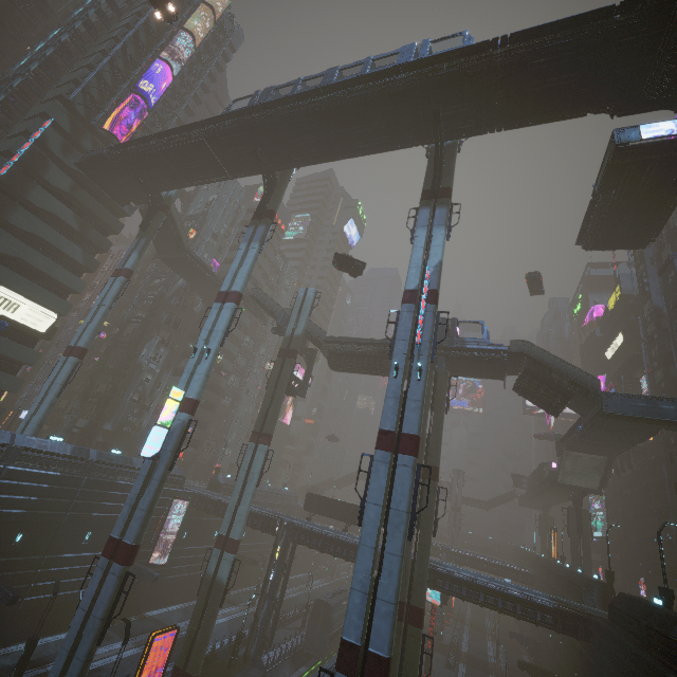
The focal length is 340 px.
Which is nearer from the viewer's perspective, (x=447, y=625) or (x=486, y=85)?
(x=486, y=85)

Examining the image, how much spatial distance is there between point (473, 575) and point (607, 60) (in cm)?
3727

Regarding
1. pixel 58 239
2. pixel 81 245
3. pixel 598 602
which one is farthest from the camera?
pixel 81 245

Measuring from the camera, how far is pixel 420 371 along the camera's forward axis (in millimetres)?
18641

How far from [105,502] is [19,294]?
22.0m

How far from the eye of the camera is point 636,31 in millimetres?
18828

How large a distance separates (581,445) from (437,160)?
109 ft

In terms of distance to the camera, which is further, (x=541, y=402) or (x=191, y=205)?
(x=191, y=205)

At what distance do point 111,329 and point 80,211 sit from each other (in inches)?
734

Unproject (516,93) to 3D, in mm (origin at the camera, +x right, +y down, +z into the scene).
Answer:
(11543, -15859, 21922)

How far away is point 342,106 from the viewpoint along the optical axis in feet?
82.6

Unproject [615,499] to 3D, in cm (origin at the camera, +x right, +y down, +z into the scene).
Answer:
(4300, 2508, 5262)

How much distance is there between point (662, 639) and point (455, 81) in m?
32.8

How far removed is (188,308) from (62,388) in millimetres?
24429

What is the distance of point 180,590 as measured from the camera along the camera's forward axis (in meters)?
39.7

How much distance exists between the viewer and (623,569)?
158ft

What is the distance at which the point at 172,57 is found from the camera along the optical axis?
48.1 m

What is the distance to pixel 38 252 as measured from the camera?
1378 inches

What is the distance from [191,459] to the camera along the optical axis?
178ft

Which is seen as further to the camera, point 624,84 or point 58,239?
point 58,239

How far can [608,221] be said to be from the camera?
28531 millimetres

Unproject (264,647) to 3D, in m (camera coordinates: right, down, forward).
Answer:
(-6.94, 29.19, 31.94)

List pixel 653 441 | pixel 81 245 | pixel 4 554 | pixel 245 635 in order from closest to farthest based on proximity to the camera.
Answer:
pixel 4 554
pixel 245 635
pixel 81 245
pixel 653 441
